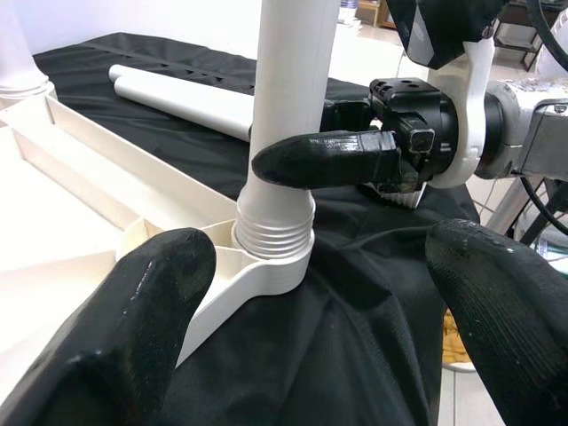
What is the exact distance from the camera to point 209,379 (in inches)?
6.78

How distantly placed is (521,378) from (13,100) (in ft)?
1.325

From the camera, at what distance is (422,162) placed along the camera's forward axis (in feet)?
0.623

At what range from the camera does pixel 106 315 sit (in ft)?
0.195

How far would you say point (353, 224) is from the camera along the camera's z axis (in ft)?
0.899

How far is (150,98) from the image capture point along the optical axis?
0.402 metres

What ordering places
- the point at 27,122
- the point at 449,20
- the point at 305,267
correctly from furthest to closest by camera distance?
the point at 27,122 > the point at 305,267 > the point at 449,20

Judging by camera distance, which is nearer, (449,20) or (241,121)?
(449,20)

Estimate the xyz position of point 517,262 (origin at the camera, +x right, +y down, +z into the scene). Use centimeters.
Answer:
(4.5, 1.0, 7.0)

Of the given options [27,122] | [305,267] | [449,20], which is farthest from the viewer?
[27,122]

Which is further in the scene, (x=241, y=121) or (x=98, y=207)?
(x=241, y=121)

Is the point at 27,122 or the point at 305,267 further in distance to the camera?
the point at 27,122

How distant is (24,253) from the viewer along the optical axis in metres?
0.220

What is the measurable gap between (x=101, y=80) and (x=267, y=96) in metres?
0.381

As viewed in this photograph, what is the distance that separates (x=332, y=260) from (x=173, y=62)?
437 millimetres

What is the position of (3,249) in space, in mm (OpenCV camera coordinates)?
(-174, 23, 219)

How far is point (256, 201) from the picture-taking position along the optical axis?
0.193 metres

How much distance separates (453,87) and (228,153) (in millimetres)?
212

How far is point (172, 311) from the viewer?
0.073 metres

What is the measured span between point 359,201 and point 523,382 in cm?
24.2

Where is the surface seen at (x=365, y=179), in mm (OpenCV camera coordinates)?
(39, -16, 180)

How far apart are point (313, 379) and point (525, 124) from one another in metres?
0.176

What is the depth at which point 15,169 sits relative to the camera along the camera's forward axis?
0.293 metres
